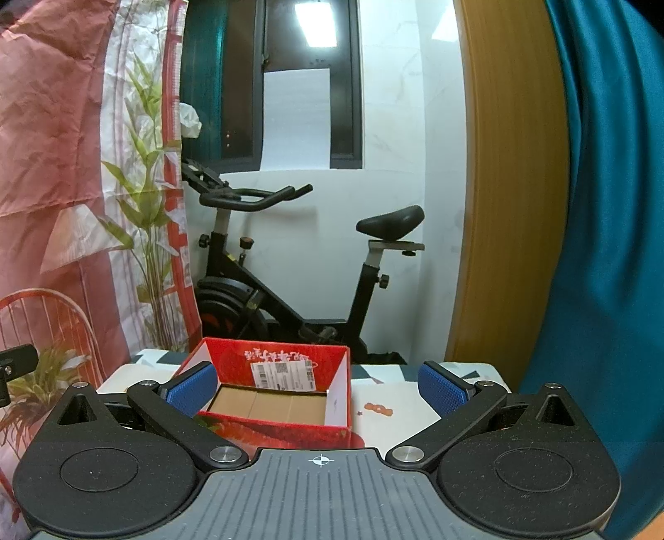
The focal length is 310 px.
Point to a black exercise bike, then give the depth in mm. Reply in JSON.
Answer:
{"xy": [267, 293], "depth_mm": 1161}

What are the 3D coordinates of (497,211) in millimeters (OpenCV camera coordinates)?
(447, -194, 665)

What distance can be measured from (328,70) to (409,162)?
61.1cm

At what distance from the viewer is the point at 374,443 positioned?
501mm

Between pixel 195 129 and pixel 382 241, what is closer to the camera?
pixel 382 241

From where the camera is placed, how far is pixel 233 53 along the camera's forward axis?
1.249 m

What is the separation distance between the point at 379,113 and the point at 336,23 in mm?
608

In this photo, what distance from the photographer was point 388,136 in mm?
1166

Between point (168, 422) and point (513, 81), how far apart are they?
908 mm

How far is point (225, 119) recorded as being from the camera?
4.549ft

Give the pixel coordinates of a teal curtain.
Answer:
(602, 208)

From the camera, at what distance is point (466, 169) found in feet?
2.293

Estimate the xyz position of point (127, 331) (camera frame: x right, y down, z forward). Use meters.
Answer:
(-0.517, 0.115, 0.716)

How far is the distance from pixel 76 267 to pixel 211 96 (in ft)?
4.241

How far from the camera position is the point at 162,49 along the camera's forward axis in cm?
65.3

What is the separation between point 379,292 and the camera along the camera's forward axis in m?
1.408

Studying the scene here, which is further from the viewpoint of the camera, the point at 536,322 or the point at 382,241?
the point at 382,241

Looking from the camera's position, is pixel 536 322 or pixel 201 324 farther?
pixel 201 324

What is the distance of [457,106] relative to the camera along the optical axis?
71.0 centimetres
